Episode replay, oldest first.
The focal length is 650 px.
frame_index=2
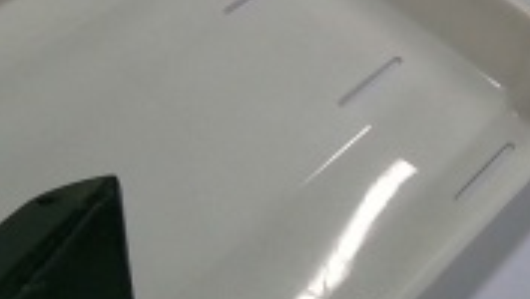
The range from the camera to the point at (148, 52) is 25.8cm.
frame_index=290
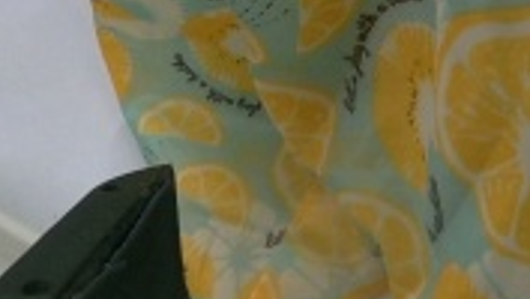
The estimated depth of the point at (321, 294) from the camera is 23.1cm.
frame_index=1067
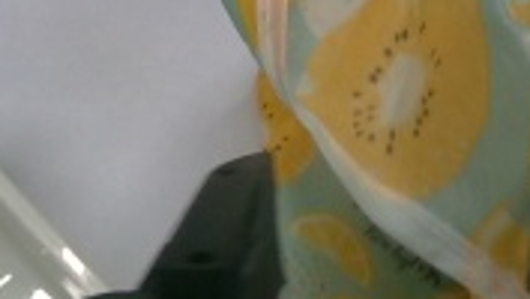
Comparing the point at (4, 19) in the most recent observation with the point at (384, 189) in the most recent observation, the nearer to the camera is the point at (384, 189) in the most recent observation.
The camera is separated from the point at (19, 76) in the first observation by 25.3cm.
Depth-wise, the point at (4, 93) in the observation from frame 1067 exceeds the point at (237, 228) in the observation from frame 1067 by 14.0cm.
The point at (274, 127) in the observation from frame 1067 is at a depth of 23.3cm.
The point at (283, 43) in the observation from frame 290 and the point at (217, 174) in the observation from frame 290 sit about 7.9cm from each other.
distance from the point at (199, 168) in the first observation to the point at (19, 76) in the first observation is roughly 7.8cm
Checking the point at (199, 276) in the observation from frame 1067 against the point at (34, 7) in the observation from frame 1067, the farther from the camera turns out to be the point at (34, 7) in the observation from frame 1067.
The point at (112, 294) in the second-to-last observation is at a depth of 7.7cm.
